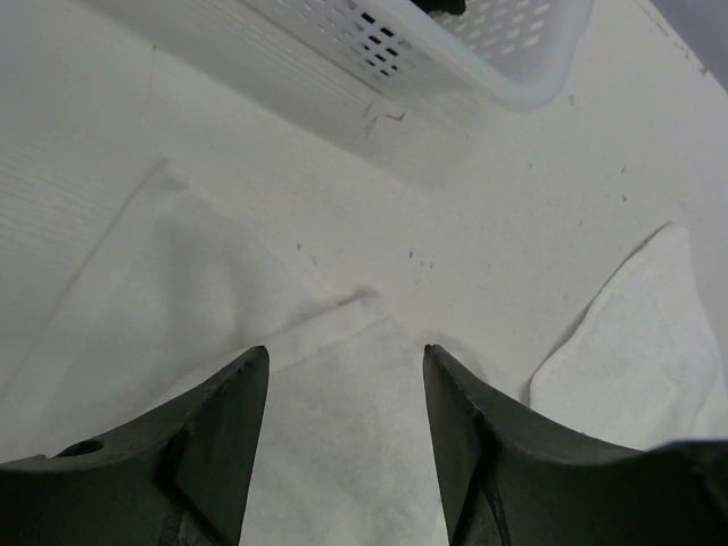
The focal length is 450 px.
The basket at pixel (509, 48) lies roughly 7 inches from the fingertips.
The white towel at pixel (635, 380) lies roughly 15 inches from the fingertips.
